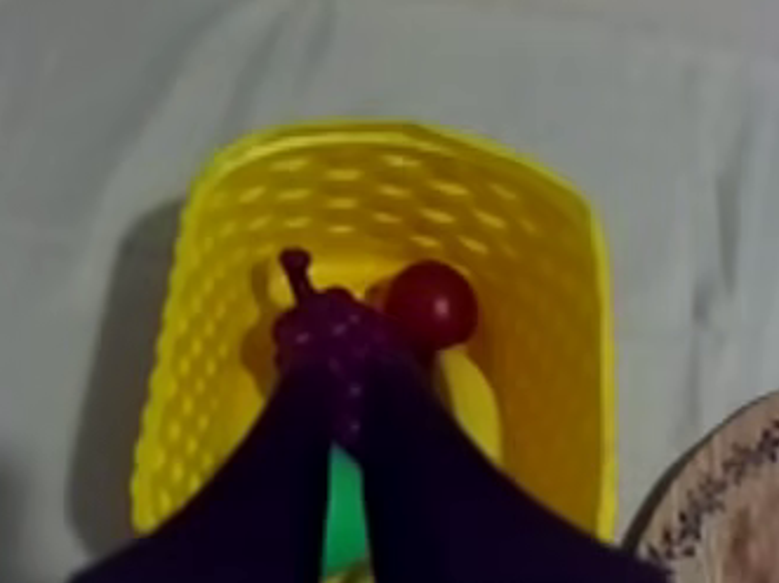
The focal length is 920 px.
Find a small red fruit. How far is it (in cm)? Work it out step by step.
Position in the image: (434, 311)
Edge pixels: (399, 273), (466, 339)
Size in the image = √((466 - 399)² + (339 - 273)²) = 94 px
True size ≈ 4.9 cm
Depth = focal length · true size / size in the image = 920 · 4.9 / 94 = 48.0 cm
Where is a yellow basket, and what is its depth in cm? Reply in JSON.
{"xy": [384, 193], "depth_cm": 46.3}
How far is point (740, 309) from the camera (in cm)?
50.8
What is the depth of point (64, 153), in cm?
53.8
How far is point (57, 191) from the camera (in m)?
0.523
